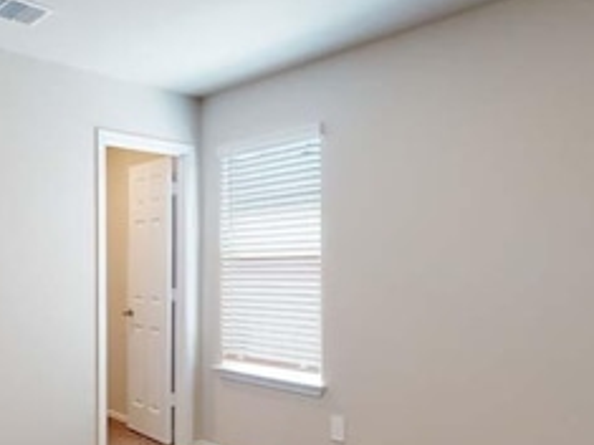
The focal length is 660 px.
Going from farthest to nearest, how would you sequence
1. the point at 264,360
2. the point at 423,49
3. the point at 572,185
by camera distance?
the point at 264,360 → the point at 423,49 → the point at 572,185

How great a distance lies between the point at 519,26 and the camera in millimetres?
2982

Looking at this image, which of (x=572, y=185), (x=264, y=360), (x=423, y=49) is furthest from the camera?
(x=264, y=360)

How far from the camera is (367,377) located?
3.44m

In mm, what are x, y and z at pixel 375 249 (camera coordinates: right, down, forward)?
(395, 150, 3460)

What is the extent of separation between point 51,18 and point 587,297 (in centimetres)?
265

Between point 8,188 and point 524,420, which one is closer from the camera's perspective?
point 524,420

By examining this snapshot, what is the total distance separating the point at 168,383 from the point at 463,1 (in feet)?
9.71

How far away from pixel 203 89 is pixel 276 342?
1.68m

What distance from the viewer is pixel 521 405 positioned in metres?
2.86

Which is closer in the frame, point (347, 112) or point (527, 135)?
point (527, 135)

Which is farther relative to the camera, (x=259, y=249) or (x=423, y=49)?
(x=259, y=249)

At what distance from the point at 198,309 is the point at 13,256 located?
133 cm

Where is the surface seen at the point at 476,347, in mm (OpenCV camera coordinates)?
(808, 580, 3036)

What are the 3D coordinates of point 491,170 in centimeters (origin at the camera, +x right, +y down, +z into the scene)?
(86, -22, 305)

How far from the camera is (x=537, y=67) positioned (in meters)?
2.91

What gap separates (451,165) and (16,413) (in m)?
2.59

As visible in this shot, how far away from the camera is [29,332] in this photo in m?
3.54

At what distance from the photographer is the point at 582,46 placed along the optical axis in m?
2.78

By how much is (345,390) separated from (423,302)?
2.27ft

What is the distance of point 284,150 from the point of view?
13.0 ft

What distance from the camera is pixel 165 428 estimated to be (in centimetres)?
443

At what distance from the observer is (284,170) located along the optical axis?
3.96 metres
